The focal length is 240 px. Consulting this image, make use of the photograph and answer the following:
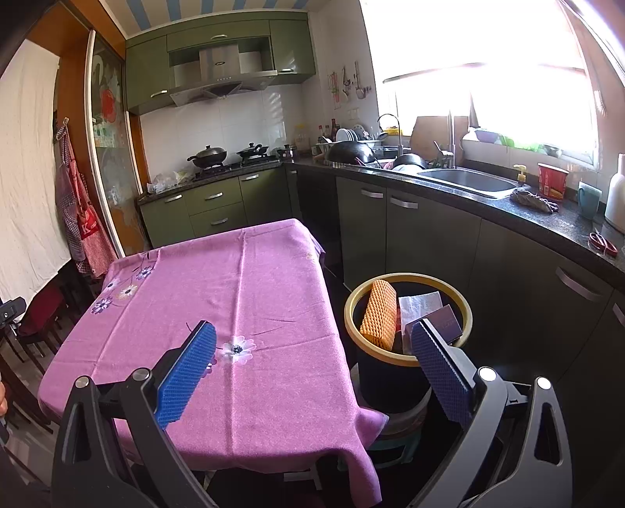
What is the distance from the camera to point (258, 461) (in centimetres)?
16.6

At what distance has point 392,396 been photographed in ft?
1.357

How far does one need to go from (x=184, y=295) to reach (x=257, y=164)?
66.57 inches

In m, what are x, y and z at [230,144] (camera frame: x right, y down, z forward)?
(-0.780, -1.111, 2.088)

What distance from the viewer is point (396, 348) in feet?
1.280

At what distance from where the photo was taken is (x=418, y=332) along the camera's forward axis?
102 mm

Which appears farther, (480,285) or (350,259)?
(350,259)

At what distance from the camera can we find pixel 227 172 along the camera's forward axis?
70.03 inches

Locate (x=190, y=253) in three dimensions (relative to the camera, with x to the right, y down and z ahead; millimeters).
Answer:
(-325, -12, 600)

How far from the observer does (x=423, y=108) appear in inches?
44.36

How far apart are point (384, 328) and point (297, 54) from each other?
7.798 feet

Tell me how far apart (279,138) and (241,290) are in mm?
2230

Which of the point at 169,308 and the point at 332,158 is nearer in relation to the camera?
the point at 169,308

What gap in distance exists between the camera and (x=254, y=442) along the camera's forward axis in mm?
181

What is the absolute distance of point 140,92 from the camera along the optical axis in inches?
50.72

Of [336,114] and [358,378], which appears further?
[336,114]

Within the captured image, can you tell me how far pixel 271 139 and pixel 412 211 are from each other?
6.405 feet

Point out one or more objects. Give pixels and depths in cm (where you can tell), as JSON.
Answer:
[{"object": "purple box", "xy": [445, 324], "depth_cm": 30.9}, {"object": "crumpled silvery wrapper", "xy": [420, 307], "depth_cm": 41.4}, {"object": "steel sink", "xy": [469, 182], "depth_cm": 84.4}, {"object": "dark round trash bin", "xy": [391, 375], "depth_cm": 36.6}, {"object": "orange foam net sleeve", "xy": [378, 315]}]
